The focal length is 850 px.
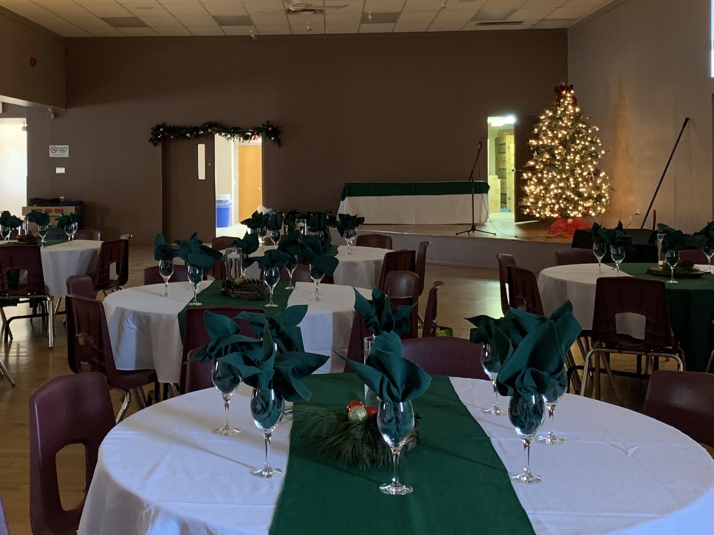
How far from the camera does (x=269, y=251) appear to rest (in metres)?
4.61

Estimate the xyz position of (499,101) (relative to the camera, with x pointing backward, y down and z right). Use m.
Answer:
(-15.58, -3.02, 2.57)

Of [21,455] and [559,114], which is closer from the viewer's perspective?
[21,455]

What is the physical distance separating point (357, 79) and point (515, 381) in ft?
45.2

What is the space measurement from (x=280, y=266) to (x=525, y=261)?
7812mm

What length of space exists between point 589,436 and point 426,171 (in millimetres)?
13411

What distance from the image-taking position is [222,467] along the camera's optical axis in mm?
2129

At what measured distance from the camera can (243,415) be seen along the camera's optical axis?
2.57 m

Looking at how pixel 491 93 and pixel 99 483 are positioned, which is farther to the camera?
pixel 491 93

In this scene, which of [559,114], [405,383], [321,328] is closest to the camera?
[405,383]

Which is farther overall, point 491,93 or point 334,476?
point 491,93

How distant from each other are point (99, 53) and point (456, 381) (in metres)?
13.6

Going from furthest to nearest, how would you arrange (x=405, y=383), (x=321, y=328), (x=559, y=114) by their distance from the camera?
(x=559, y=114)
(x=321, y=328)
(x=405, y=383)

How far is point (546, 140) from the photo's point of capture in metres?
13.7

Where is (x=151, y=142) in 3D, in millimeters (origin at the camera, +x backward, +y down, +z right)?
(-15155, -2285, -3757)

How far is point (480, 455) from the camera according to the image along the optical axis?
2.29m

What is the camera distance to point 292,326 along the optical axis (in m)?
2.53

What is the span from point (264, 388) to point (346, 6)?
1124cm

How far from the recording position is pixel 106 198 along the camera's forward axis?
50.2 ft

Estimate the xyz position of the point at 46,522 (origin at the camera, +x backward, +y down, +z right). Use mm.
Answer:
(-2504, 747, -913)

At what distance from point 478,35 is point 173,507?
14.5m

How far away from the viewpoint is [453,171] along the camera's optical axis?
15.7m

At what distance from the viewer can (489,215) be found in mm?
15491
